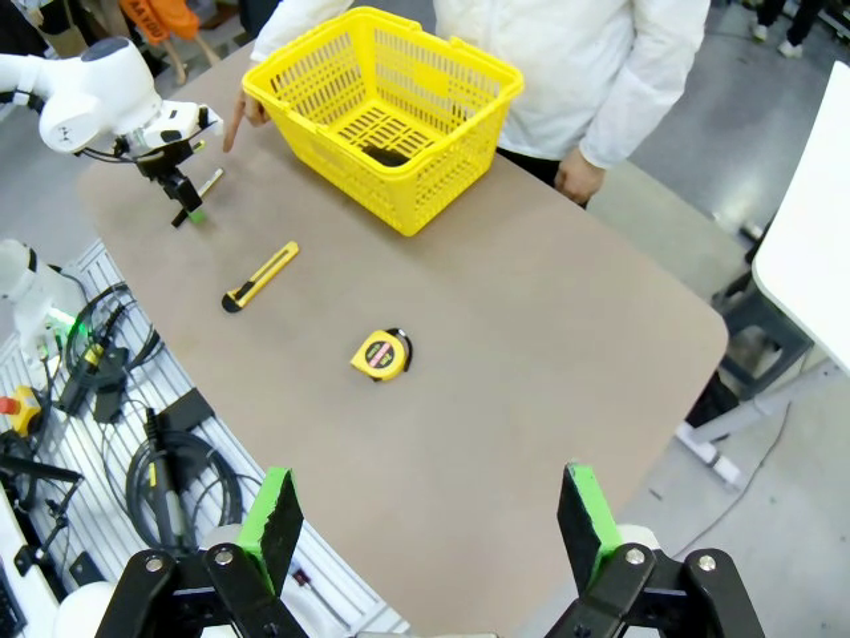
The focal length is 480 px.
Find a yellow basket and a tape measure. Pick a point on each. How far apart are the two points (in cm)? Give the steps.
Yellow basket: pixel (367, 87), depth ≈ 79.0 cm
Tape measure: pixel (385, 355), depth ≈ 61.1 cm
Offset across the image ≈ 47.3 cm
Depth offset = 79.0 - 61.1 = 17.9 cm
Total distance = sqrt(offset across the image^2 + depth offset^2) = sqrt(47.3^2 + 17.9^2) = 50.6 cm
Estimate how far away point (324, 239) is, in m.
0.71
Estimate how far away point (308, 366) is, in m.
0.64
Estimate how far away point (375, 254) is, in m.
0.70
